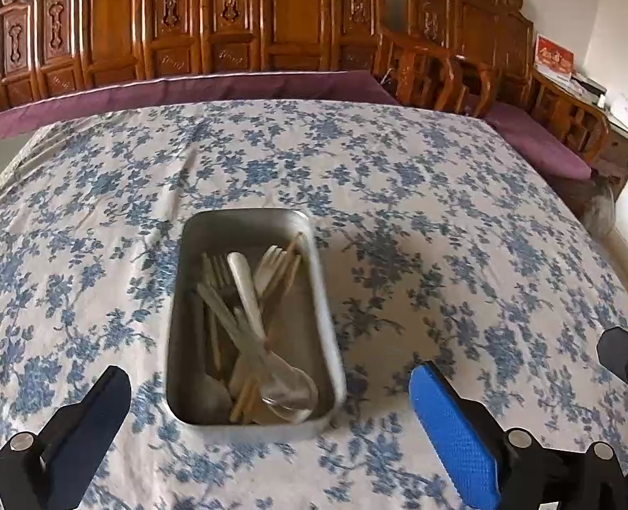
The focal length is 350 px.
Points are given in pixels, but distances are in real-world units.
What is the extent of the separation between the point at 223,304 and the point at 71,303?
0.556ft

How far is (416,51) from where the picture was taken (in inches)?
36.16

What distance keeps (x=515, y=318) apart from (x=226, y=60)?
124.5 cm

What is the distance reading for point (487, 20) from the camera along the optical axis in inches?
45.60

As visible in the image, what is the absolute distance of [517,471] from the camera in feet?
0.192

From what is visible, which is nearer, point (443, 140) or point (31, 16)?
point (443, 140)

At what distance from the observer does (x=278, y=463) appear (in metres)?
0.225

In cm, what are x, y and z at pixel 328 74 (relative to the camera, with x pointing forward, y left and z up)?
(116.6, -7.1, 66.7)

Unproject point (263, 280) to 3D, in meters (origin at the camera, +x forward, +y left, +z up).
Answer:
(0.325, 0.047, -0.024)

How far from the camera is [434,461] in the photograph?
23.6cm

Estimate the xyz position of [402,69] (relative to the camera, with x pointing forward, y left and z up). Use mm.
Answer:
(1030, -313, 620)

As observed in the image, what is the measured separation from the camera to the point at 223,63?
1134 mm

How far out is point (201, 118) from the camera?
0.590 metres

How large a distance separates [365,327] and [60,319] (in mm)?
304

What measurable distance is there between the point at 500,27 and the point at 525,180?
1162 mm

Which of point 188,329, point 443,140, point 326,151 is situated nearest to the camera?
point 188,329

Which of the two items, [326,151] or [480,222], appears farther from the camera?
[326,151]

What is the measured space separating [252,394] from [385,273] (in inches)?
7.71

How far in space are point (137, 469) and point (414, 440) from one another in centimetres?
22.1

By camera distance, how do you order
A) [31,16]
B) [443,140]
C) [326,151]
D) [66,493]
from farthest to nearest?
[31,16]
[443,140]
[326,151]
[66,493]

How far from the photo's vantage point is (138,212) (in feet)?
1.302

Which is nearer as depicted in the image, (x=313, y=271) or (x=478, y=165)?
(x=313, y=271)

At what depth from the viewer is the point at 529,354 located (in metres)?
0.318
